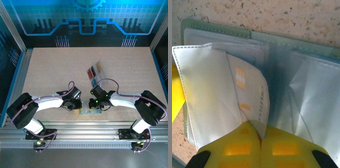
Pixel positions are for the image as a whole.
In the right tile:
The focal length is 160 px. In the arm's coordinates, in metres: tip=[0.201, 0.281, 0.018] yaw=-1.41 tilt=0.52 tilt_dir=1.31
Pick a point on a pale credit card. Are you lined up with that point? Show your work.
Pale credit card: pixel (249, 89)
Going straight down, the gripper lands at: (270, 121)
Offset right in the image ≈ -0.005 m
Offset up in the image ≈ 0.026 m
Image right, in the arm's axes = (cos(yaw), sin(yaw)) = (cos(-1.41), sin(-1.41)) = (0.160, -0.987)
Image up, in the arm's axes = (-sin(yaw), cos(yaw)) = (0.987, 0.160)
Move = offset right · image right + offset up · image up = -0.005 · (0.160, -0.987) + 0.026 · (0.987, 0.160) = (0.025, 0.009) m
Goal = tip + move = (0.201, 0.281) + (0.025, 0.009) = (0.226, 0.290) m
Distance to move = √(0.025² + 0.009²) = 0.027 m
Lined up (within 0.02 m)? 0.027 ≥ 0.02, so no
